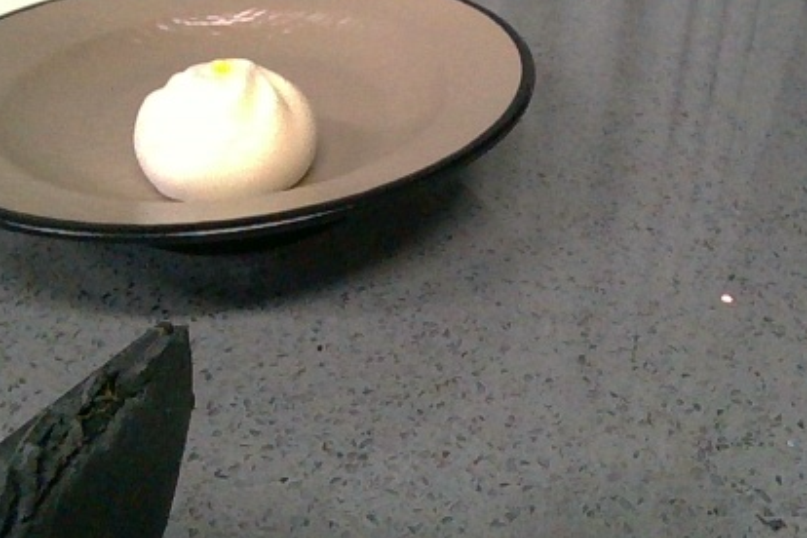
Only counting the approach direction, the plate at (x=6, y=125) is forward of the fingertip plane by 17.5 cm.
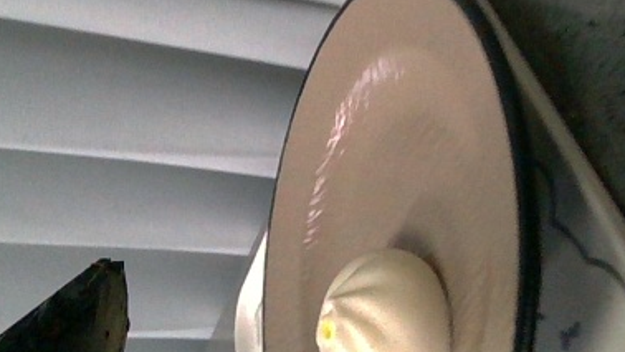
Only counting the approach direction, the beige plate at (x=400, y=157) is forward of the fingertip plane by 16.0 cm.
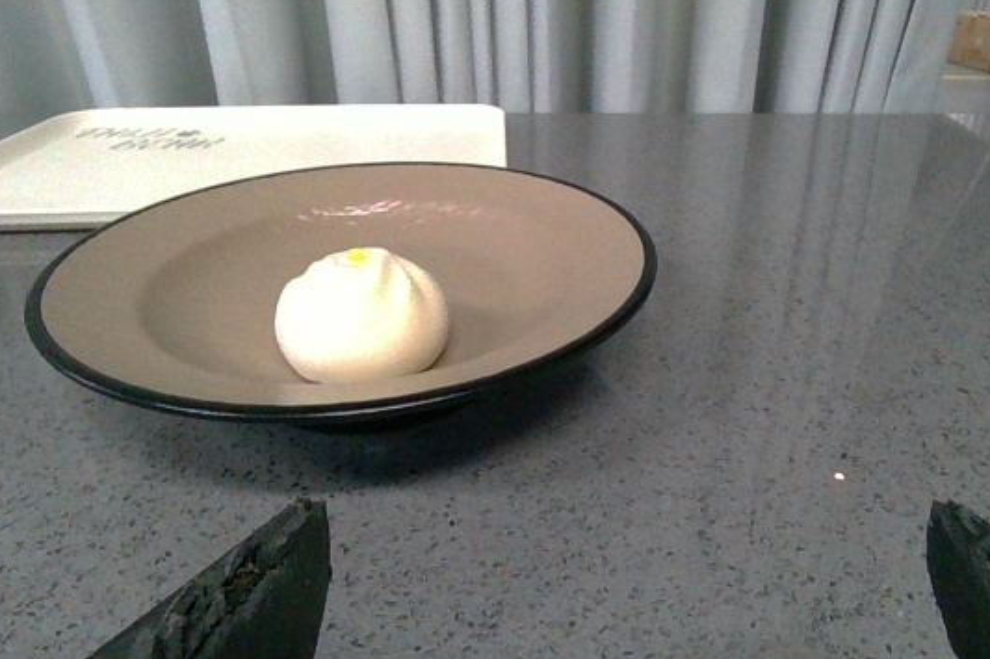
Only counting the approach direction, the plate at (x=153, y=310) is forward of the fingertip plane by 17.6 cm.
